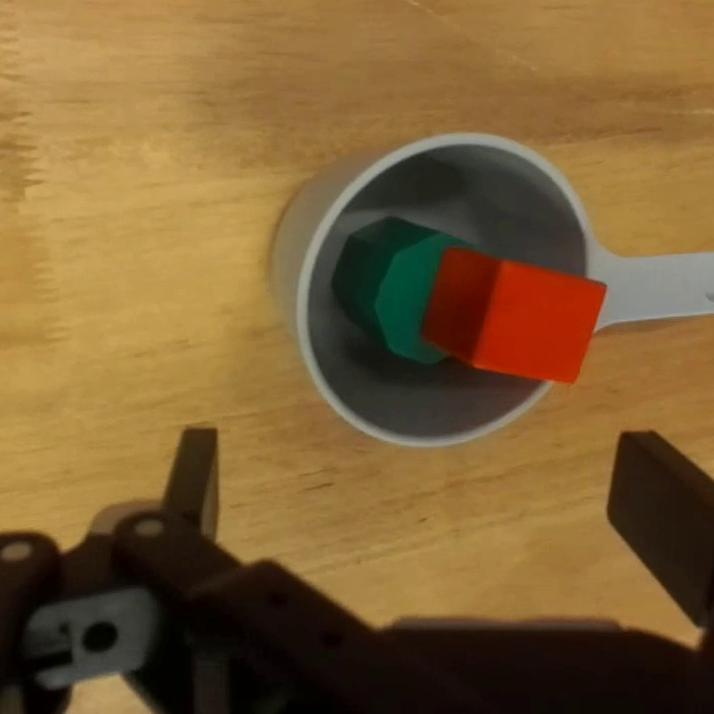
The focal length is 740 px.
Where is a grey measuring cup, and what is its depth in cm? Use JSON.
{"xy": [467, 184], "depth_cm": 23.1}
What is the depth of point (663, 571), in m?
0.140
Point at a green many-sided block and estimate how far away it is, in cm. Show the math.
Position in the image: (386, 270)
Opposite edges: (380, 343), (419, 225)
Apparent size = √((419 − 380)² + (343 − 225)²) = 124 px
Physical size ≈ 3.6 cm
Depth = focal length × physical size / apparent size = 740 × 3.6 / 124 = 21.5 cm
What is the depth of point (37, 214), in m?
0.224
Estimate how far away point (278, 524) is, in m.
0.281
